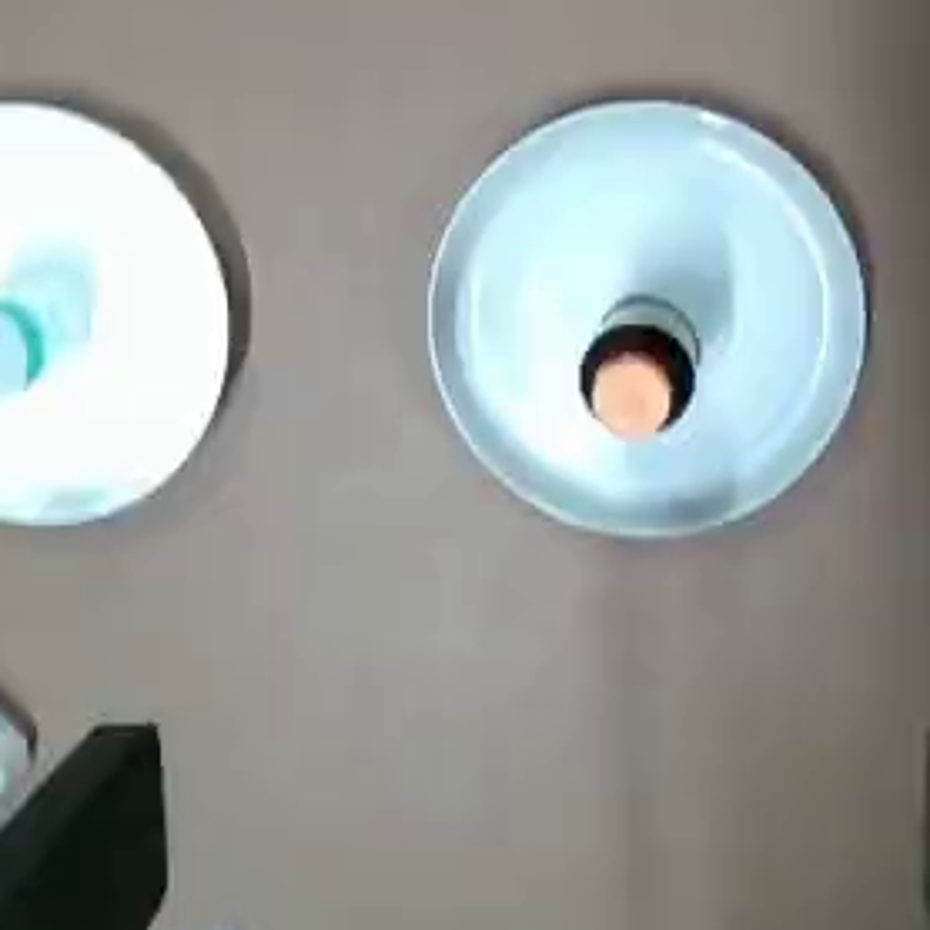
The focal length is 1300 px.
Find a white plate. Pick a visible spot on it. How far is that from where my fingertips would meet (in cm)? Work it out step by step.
Where the fingertips would meet: at (552, 750), depth ~ 15.6 cm
White plate: at (640, 195), depth ~ 55.1 cm
Ahead = object depth - fingertip depth = 55.1 - 15.6 = 39.5 cm
Right of the fingertips ~ 1.6 cm
Down from the fingertips ~ -10.7 cm
Straight-line distance = sqrt(ahead**2 + right**2 + down**2) = sqrt(39.5**2 + 1.6**2 + (-10.7)**2) = 41.0 cm
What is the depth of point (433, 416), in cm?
57.9
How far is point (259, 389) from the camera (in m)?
0.58
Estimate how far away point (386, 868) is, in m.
0.62
